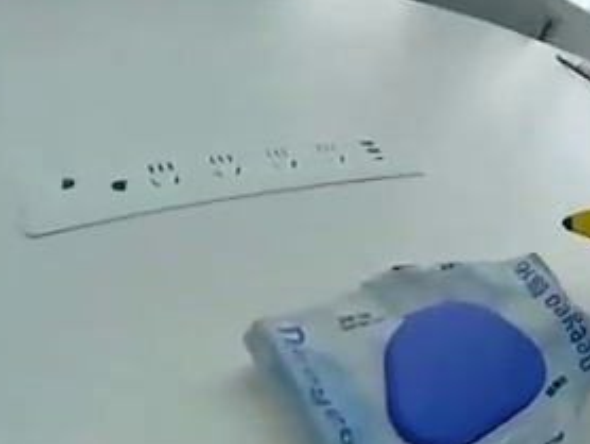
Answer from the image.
Which is closer to the camera if you compare the blue disc located at x=463, y=370 and the crinkled white plastic bag located at x=321, y=351?
=> Of the blue disc located at x=463, y=370 and the crinkled white plastic bag located at x=321, y=351, nearest the camera position is the crinkled white plastic bag.
How wide do my fingers need to spread to hold the blue disc located at x=463, y=370?
=> To fit around the blue disc located at x=463, y=370, the fingers should spread 73 mm.
Calculate the distance from the crinkled white plastic bag located at x=321, y=351 to the blue disc located at x=463, y=370.
=> The distance from the crinkled white plastic bag located at x=321, y=351 to the blue disc located at x=463, y=370 is 77 mm.
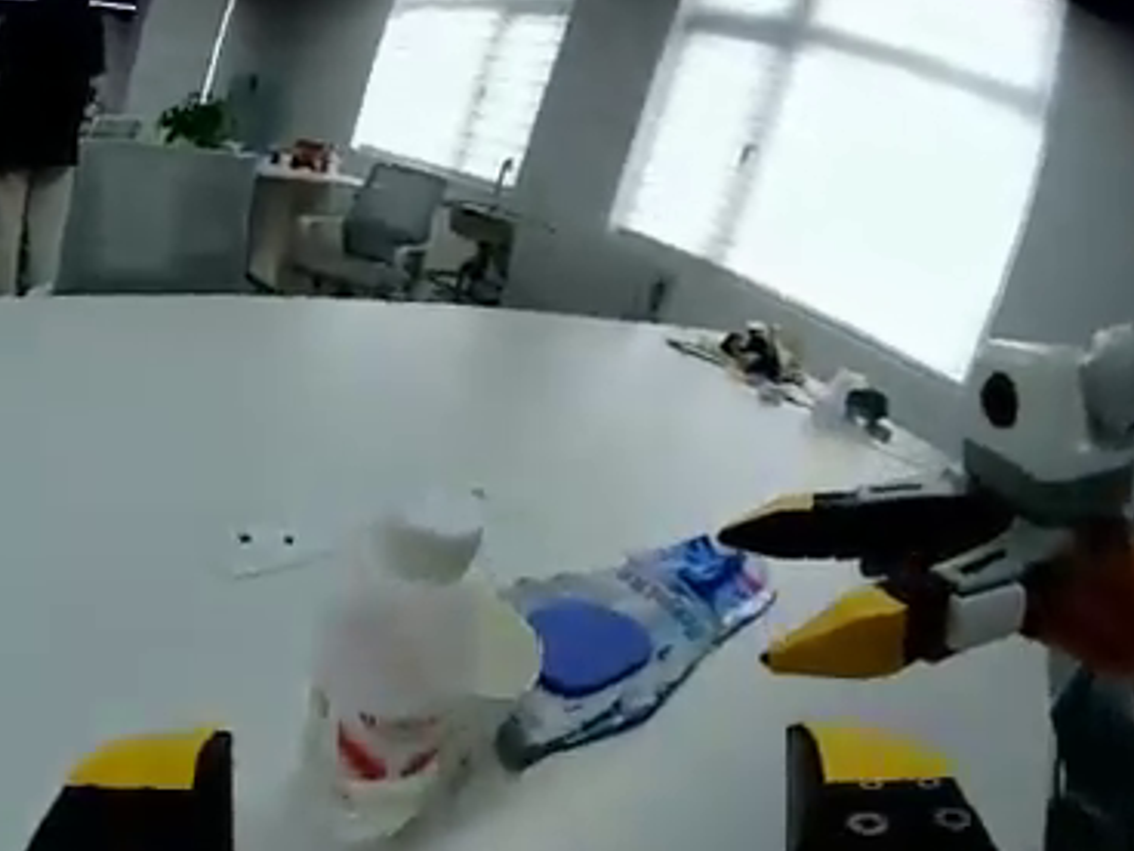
Which is closer to the camera if you compare the white cap located at x=432, y=541 and the blue packet located at x=630, y=627?
=> Of the white cap located at x=432, y=541 and the blue packet located at x=630, y=627, nearest the camera position is the white cap.
How wide do my fingers need to spread to hold the white cap located at x=432, y=541?
=> To fit around the white cap located at x=432, y=541, the fingers should spread 32 mm.
Calculate the distance from the blue packet located at x=630, y=627 to the white cap located at x=432, y=541.
=> The distance from the blue packet located at x=630, y=627 to the white cap located at x=432, y=541 is 302 mm.
